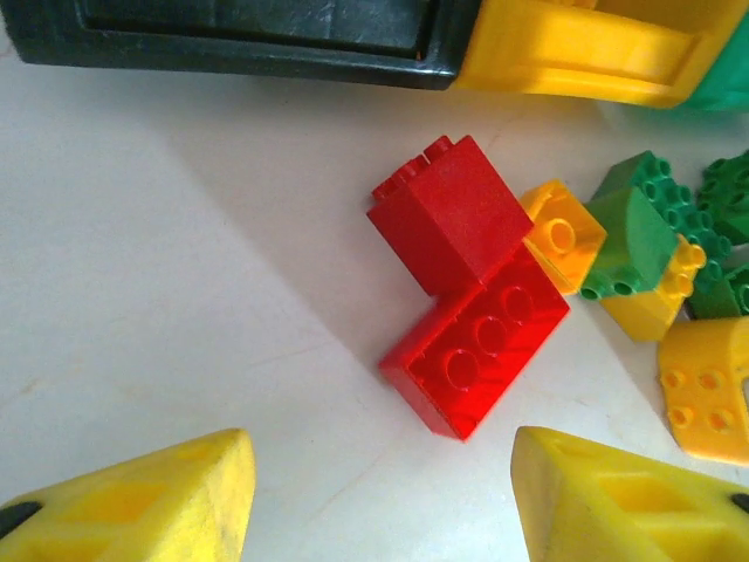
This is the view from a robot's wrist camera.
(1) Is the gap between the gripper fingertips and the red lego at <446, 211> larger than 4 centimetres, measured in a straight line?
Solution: Yes
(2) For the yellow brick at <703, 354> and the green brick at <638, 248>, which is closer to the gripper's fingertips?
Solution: green brick
